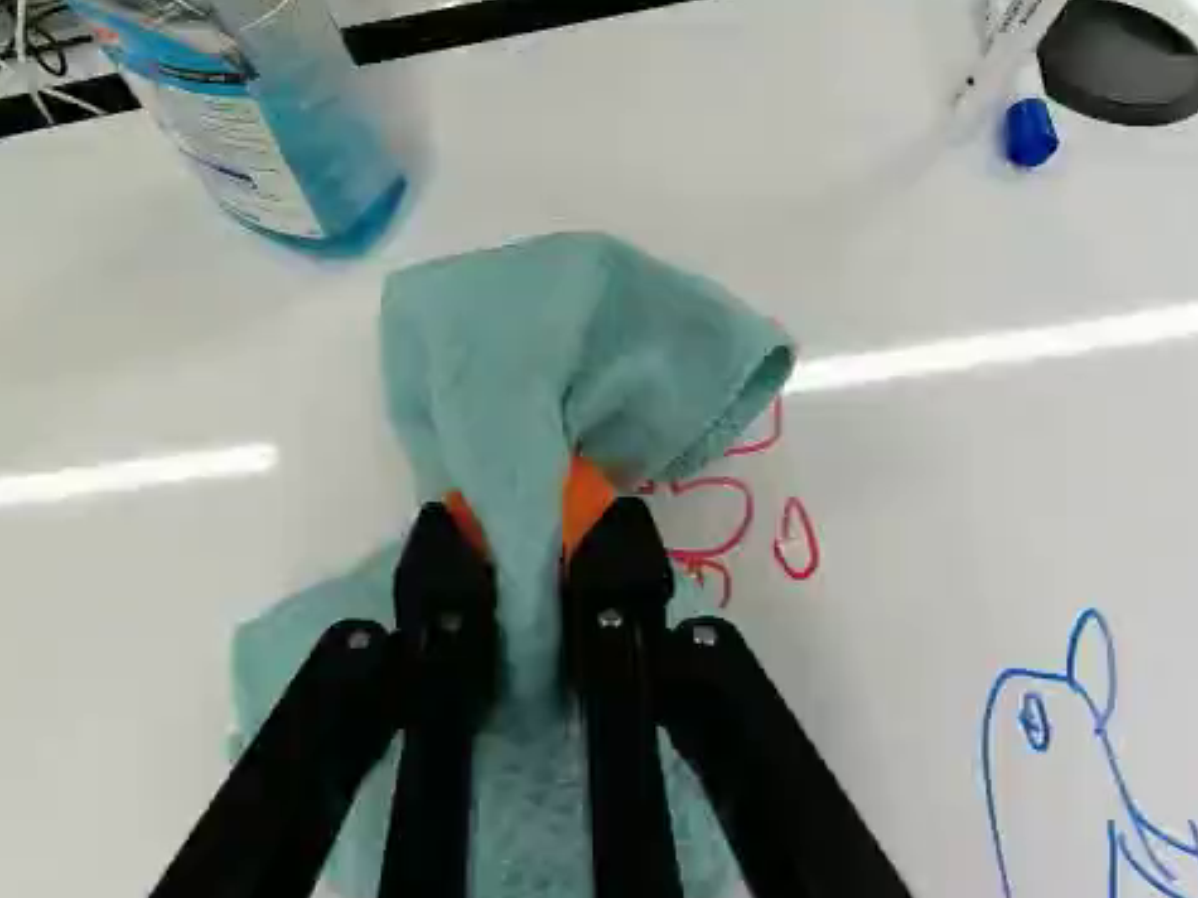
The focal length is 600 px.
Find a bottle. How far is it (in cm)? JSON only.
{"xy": [210, 69], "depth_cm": 19.2}
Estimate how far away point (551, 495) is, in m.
0.134
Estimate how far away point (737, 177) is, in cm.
28.1
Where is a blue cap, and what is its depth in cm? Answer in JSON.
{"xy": [1027, 137], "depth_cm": 25.8}
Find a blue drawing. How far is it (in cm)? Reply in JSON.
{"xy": [1108, 785], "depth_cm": 17.5}
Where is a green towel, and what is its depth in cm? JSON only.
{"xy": [543, 344], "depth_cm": 14.6}
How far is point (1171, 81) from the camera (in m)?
0.277
